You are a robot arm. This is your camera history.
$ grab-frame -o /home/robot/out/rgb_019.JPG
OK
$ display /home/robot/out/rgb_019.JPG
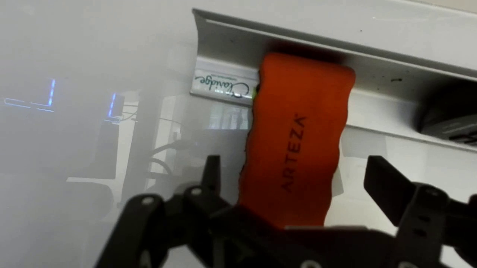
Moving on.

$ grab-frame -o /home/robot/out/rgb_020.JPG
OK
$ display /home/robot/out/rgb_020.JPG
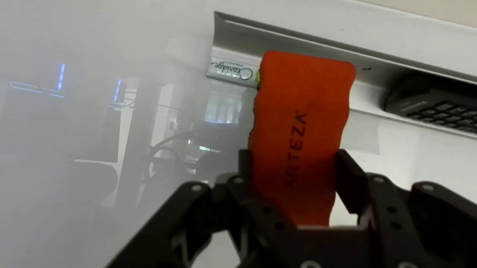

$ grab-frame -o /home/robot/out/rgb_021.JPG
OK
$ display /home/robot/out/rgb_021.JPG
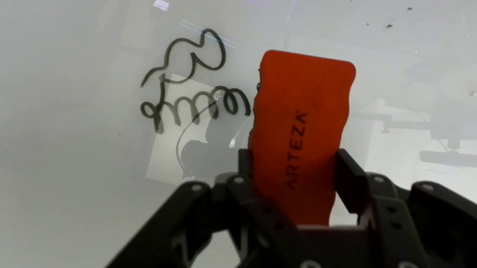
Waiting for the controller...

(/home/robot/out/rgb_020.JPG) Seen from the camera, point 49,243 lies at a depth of 0.25 meters.
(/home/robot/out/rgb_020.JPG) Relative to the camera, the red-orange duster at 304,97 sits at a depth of 0.15 meters.
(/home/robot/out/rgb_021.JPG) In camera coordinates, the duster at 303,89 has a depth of 0.15 meters.
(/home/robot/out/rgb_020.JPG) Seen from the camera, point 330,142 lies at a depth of 0.16 meters.
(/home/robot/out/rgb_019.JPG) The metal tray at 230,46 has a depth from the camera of 0.16 meters.
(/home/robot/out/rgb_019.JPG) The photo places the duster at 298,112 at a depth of 0.15 meters.
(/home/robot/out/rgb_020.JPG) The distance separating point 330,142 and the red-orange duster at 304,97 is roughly 0.03 meters.
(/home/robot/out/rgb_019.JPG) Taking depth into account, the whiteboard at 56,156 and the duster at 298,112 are 0.17 meters apart.
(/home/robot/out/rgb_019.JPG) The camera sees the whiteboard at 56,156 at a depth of 0.19 meters.
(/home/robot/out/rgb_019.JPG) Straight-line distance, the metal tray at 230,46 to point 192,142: 0.08 meters.
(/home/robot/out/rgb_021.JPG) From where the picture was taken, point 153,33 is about 0.29 meters away.
